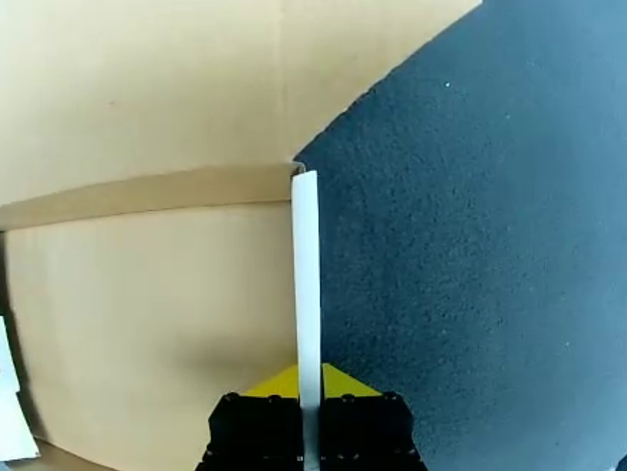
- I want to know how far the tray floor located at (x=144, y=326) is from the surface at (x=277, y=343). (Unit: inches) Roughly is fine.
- 2 in
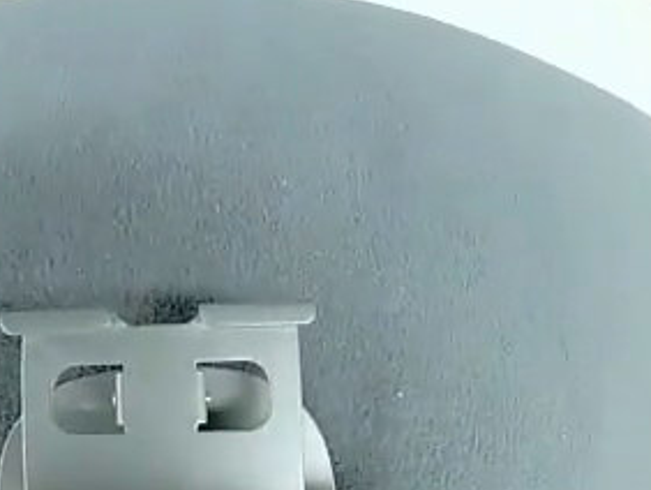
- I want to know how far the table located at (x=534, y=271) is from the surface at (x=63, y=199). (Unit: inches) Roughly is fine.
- 5 in
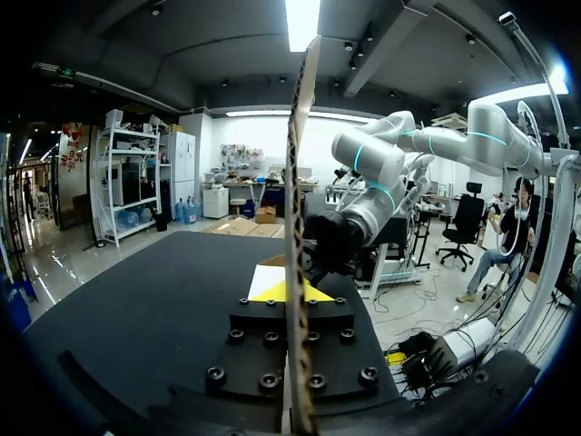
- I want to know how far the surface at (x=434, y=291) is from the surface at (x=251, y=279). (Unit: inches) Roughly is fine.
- 77 in
